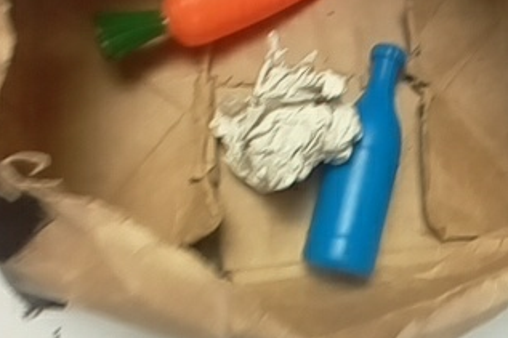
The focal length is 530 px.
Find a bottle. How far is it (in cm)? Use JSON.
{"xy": [351, 207], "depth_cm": 23.2}
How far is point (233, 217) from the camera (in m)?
0.26
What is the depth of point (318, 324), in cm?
21.9
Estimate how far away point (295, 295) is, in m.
0.25
